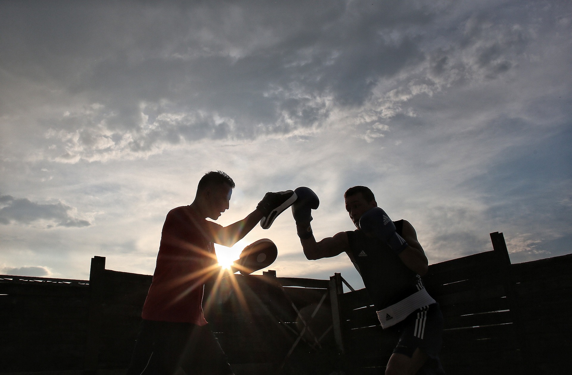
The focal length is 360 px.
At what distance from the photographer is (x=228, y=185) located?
11.3ft

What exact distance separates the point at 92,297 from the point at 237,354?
258 cm

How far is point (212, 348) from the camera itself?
288 centimetres

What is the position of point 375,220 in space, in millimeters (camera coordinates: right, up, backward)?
(759, -281, -3053)

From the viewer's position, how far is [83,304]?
198 inches

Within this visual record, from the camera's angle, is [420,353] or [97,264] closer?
[420,353]

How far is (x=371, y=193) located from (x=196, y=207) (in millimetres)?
1770

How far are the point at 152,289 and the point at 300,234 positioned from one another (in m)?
1.56

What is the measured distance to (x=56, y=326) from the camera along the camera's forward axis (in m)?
4.75

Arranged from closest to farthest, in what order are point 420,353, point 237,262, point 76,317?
point 420,353, point 237,262, point 76,317

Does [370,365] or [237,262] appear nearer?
[237,262]

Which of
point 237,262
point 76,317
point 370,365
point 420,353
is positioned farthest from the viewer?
point 370,365

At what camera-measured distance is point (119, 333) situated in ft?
16.9

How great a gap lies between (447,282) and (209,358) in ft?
14.2

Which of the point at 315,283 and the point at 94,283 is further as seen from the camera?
the point at 315,283

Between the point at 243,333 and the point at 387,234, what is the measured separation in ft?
14.3

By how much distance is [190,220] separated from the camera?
3113mm

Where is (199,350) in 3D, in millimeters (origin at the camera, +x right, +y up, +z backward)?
(-673, -1273, -2822)

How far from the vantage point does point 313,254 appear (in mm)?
3674

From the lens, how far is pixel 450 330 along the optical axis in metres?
5.50

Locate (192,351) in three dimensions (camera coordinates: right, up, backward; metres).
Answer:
(-0.72, -1.27, -2.79)

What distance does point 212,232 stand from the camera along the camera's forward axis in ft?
10.5

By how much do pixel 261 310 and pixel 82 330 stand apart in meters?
2.97
